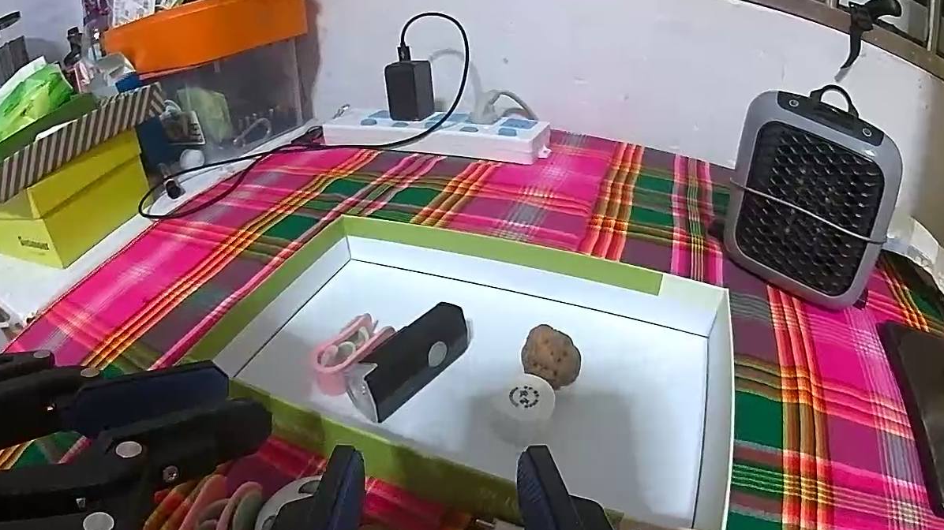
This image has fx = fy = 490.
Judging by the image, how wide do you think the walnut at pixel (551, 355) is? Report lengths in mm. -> 29 mm
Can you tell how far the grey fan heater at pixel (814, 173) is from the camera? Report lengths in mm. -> 222 mm
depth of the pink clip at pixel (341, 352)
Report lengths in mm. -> 244 mm
